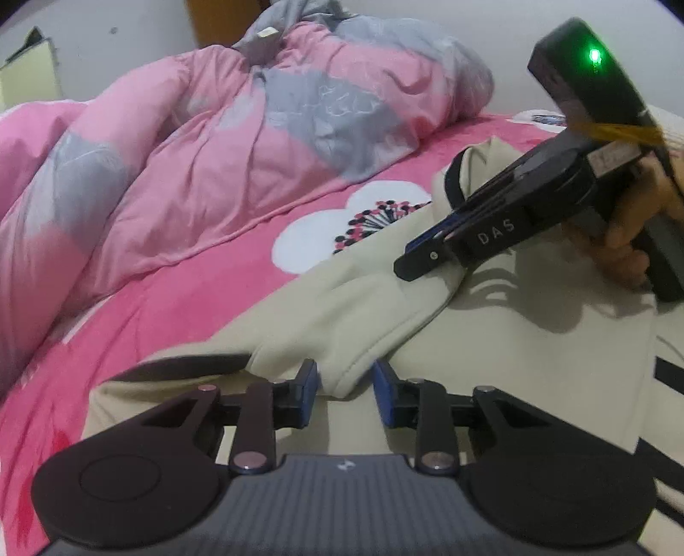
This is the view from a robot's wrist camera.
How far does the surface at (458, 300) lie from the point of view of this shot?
roughly 0.187 m
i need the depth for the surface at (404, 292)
roughly 0.193 m
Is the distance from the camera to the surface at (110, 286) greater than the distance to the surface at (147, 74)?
no
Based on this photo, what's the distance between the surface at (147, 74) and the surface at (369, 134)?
roughly 0.444 m
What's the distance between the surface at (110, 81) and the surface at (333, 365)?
roughly 2.459 m
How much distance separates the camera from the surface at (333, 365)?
roughly 0.161 m
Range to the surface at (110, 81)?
roughly 1.349 m
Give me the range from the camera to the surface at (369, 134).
roughly 0.396 m
